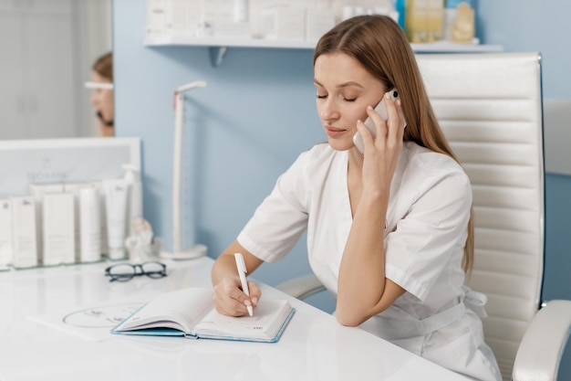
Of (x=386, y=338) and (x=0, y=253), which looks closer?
(x=386, y=338)

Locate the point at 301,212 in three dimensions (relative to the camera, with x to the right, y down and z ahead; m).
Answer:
(0.04, 0.05, 1.75)

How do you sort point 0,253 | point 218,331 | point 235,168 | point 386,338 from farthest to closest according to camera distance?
point 235,168 → point 0,253 → point 386,338 → point 218,331

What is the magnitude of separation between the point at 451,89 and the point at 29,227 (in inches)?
43.9

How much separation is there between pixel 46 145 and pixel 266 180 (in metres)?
0.67

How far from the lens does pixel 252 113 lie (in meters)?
2.30

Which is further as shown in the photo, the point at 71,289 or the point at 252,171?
the point at 252,171

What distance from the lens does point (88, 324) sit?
1.45 m

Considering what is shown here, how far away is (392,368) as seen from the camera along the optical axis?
123 centimetres

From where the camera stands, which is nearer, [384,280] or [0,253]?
[384,280]

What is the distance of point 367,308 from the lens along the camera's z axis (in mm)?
1427

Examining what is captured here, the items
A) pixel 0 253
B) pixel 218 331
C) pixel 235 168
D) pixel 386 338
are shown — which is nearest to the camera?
pixel 218 331

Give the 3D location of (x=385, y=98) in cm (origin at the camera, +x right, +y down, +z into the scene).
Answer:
(19, -18, 149)

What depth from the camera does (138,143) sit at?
215cm

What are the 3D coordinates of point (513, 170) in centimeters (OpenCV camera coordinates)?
(53, -5, 175)

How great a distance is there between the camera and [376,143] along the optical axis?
58.3 inches

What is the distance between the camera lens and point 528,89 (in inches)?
67.6

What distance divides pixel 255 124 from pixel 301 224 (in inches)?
24.6

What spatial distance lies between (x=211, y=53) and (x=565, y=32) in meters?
1.00

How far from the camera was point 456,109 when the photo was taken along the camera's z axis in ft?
5.97

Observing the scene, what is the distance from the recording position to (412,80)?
155cm

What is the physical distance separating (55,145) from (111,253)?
1.08ft

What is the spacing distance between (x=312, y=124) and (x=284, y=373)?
4.28 ft
